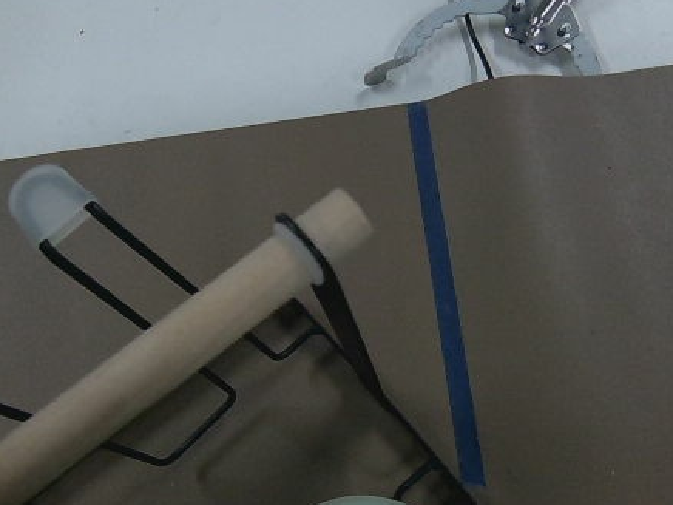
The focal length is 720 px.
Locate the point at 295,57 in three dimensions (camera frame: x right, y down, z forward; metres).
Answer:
(-0.030, -0.142, 0.533)

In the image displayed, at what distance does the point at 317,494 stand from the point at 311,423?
31 mm

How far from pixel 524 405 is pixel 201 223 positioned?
180 millimetres

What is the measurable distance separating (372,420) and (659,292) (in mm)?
142

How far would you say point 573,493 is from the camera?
296mm

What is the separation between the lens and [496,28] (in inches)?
20.34

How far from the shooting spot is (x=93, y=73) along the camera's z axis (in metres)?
0.549

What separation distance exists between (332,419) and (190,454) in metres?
0.066

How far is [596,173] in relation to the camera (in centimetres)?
35.2

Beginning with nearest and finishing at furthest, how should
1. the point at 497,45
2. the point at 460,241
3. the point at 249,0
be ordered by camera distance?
1. the point at 460,241
2. the point at 497,45
3. the point at 249,0

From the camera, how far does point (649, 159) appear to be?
1.154 ft

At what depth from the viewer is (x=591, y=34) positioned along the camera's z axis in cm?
50.9

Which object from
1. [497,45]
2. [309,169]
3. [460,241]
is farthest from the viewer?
[497,45]

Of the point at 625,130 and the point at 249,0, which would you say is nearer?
the point at 625,130

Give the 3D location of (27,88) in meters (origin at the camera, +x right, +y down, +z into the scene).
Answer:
(-0.234, -0.124, 0.550)

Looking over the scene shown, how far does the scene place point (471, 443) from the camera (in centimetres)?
30.9

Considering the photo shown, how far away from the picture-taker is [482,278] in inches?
13.29

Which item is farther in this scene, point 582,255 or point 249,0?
point 249,0

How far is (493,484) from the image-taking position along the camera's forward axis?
0.301 m

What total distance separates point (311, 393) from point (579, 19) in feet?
1.142

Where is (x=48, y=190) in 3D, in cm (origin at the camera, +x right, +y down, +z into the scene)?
(-8.0, -1.7, 20.0)

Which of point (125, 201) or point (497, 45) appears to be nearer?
point (125, 201)
